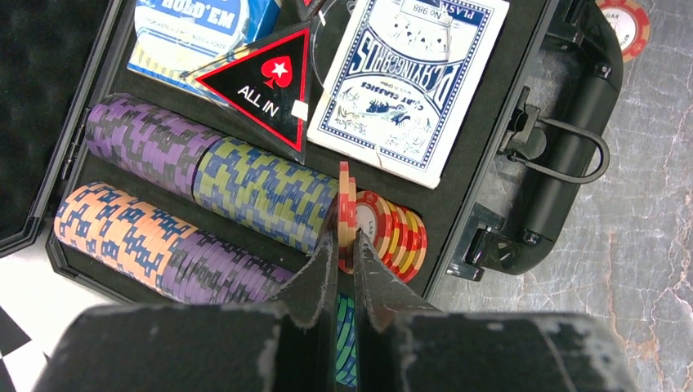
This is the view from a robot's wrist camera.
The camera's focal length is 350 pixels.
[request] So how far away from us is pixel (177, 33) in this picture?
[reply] approximately 173 mm
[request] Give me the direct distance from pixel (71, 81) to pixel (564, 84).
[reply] approximately 286 mm
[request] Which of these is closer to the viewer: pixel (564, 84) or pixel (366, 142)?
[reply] pixel (366, 142)
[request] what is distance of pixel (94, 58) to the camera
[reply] approximately 193 mm
